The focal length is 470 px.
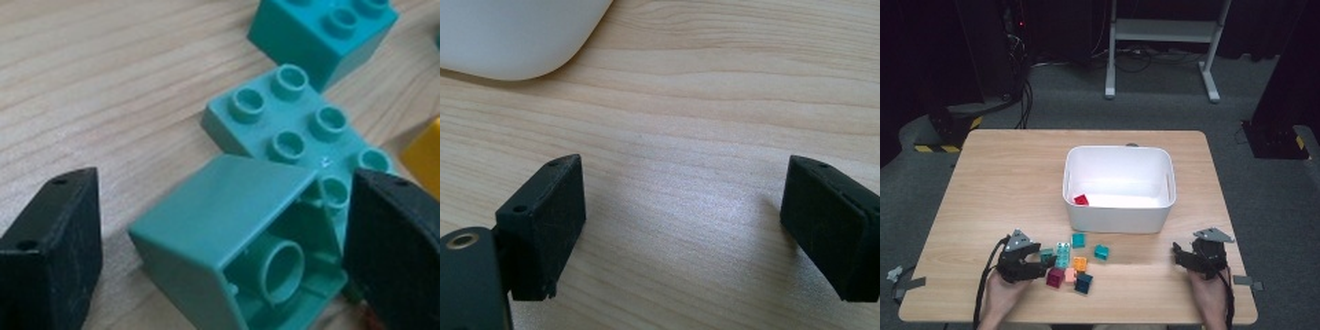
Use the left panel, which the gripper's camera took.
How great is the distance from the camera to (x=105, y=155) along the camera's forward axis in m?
0.12

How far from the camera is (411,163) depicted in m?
0.14

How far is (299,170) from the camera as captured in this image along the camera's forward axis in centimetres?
8.4

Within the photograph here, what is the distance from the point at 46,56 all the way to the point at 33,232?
0.267 ft

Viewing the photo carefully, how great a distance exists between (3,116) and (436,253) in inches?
4.17

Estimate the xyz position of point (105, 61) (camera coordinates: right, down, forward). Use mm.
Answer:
(-34, -31, 139)

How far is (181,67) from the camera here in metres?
0.14

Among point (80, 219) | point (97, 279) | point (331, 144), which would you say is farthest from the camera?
point (331, 144)

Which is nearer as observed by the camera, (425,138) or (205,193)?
(205,193)

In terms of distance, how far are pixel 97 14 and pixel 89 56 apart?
0.02m

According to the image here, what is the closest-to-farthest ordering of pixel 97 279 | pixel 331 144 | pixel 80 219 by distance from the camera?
1. pixel 80 219
2. pixel 97 279
3. pixel 331 144

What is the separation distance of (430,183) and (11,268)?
118 mm

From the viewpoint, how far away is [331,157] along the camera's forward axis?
127 millimetres

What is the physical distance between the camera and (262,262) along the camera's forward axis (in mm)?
81

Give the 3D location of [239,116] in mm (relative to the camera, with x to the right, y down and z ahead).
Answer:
(5, -13, 125)

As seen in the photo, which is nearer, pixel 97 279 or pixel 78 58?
pixel 97 279

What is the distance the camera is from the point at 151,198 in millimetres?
119

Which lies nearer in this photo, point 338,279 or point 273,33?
point 338,279

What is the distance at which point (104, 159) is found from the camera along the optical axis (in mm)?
121

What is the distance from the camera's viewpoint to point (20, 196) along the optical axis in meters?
0.11

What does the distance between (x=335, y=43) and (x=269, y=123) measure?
32 mm

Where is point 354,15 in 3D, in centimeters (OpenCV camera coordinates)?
(3.9, -4.3, 13.9)

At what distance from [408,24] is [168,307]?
0.14m
